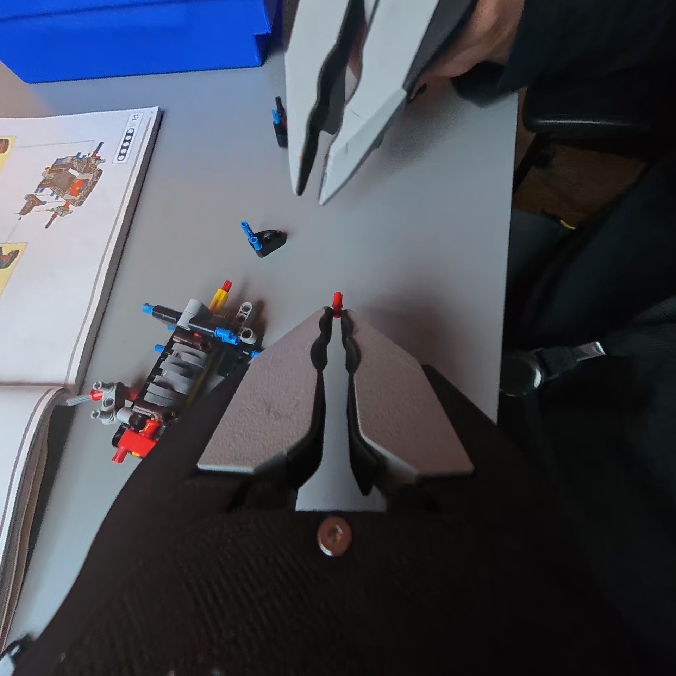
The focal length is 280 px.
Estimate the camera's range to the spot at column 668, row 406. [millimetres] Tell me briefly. The spot at column 668, row 406 has a depth from the camera of 126 mm.
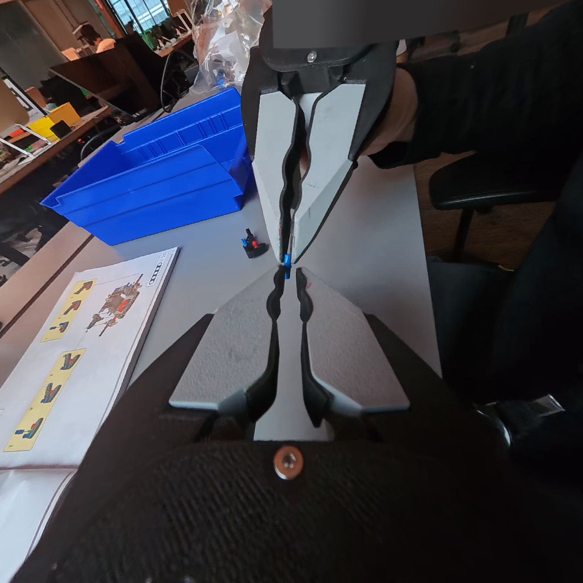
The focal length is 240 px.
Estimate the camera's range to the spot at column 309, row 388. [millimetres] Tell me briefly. The spot at column 309, row 388 has a depth from the camera of 73 mm.
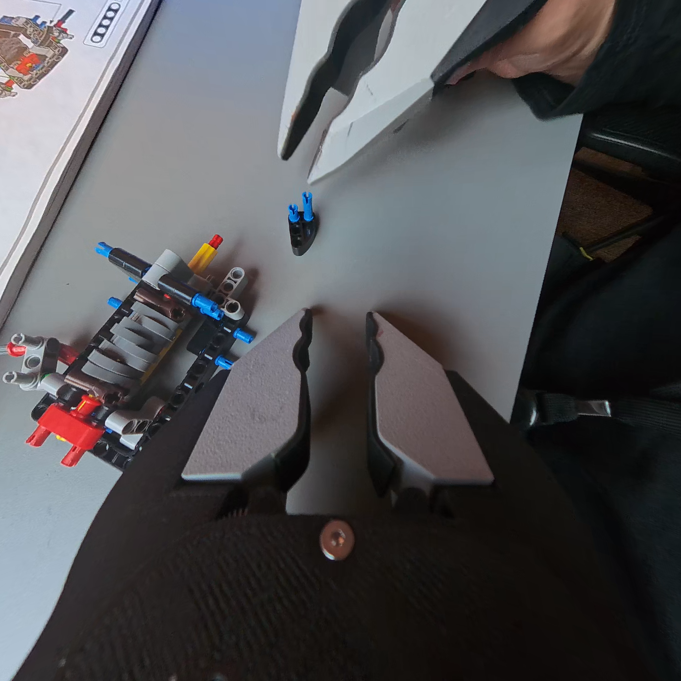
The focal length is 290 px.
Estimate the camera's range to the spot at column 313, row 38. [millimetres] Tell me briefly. The spot at column 313, row 38 has a depth from the camera of 118 mm.
